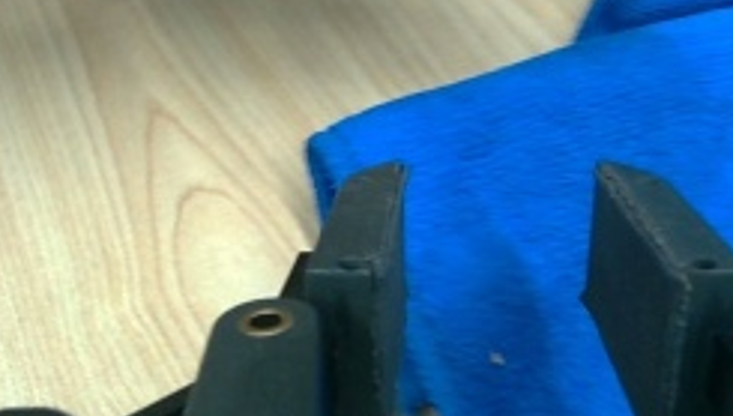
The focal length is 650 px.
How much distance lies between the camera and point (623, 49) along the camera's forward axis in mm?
165

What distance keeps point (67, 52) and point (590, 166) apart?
150 millimetres

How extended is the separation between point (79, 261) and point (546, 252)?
0.109 m

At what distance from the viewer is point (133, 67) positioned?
0.623ft

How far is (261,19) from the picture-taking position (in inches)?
7.79

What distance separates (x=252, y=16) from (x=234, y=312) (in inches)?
5.71

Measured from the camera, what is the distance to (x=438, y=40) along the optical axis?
0.191 meters

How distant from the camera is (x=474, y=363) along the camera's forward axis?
0.461 ft

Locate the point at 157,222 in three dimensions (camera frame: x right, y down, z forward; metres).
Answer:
(-0.050, 0.003, 0.164)

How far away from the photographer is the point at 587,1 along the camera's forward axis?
197 millimetres

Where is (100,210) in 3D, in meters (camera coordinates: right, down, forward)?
(-0.064, 0.000, 0.167)

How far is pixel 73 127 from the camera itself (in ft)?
0.591

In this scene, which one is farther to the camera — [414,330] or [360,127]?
[360,127]

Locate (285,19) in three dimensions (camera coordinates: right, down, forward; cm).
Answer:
(-2.4, -5.7, 19.8)

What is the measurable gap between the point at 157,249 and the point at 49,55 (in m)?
0.075

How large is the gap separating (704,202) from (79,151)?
6.33 inches

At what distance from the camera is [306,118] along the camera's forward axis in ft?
0.583

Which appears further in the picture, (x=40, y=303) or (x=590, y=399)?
(x=40, y=303)

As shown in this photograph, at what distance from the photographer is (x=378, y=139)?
16.3 cm

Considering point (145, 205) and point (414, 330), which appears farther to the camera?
point (145, 205)

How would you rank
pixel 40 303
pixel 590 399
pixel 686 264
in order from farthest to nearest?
pixel 40 303, pixel 590 399, pixel 686 264

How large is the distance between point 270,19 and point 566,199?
0.104 meters

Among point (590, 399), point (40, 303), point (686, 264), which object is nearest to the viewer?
point (686, 264)
